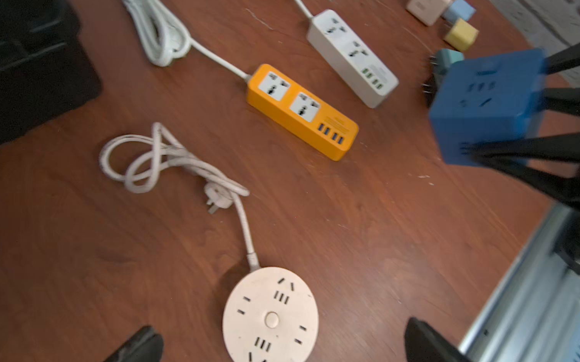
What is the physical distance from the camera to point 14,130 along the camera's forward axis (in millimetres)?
280

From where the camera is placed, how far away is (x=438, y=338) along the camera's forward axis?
78mm

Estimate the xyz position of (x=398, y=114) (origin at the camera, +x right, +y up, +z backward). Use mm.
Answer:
(174, 100, -419)

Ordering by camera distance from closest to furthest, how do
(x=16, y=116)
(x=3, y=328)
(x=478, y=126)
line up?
1. (x=478, y=126)
2. (x=3, y=328)
3. (x=16, y=116)

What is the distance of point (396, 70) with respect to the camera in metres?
0.44

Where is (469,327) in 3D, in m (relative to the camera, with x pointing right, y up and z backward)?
(0.238, -0.182, -0.345)

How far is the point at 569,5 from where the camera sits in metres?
0.55

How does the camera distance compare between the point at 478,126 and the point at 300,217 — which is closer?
the point at 478,126

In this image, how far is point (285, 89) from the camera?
35.2 centimetres

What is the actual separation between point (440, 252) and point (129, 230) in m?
0.41

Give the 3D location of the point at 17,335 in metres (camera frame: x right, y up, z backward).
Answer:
(-0.262, -0.139, -0.245)

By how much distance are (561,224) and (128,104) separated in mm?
678

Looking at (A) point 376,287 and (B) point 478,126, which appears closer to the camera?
(B) point 478,126

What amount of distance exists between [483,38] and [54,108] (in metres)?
0.71

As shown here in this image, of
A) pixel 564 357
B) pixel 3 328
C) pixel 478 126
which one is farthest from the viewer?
pixel 564 357

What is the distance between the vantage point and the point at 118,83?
0.34 meters

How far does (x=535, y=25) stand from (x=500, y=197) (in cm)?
46.1

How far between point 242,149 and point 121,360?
0.947ft

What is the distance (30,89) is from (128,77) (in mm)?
108

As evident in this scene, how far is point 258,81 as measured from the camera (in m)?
0.35

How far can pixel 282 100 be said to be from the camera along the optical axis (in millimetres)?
347

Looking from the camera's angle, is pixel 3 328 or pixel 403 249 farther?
pixel 403 249

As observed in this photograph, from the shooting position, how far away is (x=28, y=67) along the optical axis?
0.24 metres
